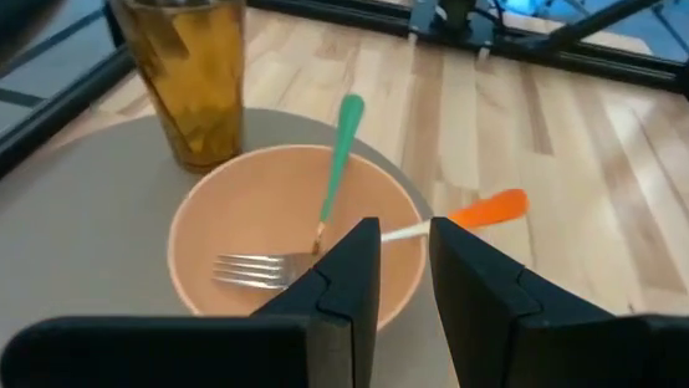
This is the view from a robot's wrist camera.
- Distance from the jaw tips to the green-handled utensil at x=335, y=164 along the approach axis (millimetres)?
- 175 mm or so.
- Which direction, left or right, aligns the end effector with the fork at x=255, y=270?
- It's left for the fork at x=255, y=270.
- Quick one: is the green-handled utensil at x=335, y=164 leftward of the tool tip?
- Yes
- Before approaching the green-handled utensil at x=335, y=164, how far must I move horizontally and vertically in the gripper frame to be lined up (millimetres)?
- You'd move 36 mm left and 41 mm down.
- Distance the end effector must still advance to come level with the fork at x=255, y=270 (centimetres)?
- Approximately 13.7 cm.
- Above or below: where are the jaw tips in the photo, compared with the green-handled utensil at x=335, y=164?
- In the photo, the jaw tips are below the green-handled utensil at x=335, y=164.
